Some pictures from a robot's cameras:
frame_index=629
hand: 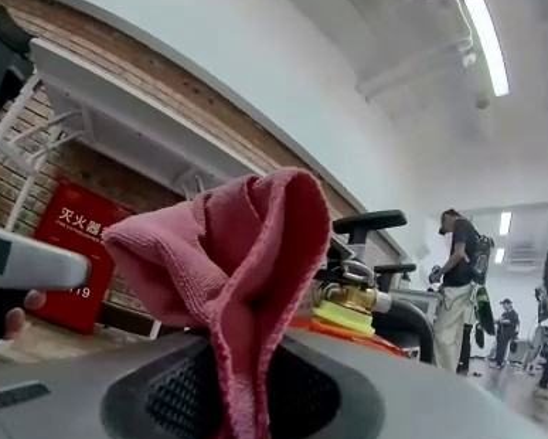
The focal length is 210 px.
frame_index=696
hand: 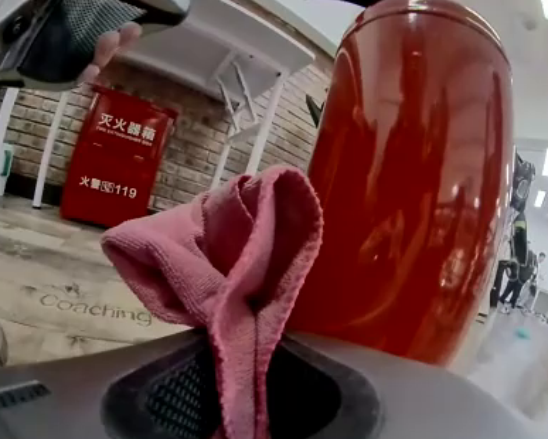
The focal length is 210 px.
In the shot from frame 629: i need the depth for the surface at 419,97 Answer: 2.27 m
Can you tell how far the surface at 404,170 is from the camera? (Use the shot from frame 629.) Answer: 2.80 m
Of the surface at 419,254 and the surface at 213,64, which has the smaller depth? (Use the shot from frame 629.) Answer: The surface at 213,64
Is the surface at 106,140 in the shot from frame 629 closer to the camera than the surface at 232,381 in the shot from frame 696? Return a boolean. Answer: False
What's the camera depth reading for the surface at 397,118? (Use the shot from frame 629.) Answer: 2.77 m
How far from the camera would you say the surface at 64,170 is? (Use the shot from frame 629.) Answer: 0.69 m
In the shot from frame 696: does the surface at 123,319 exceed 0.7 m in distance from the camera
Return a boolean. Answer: False
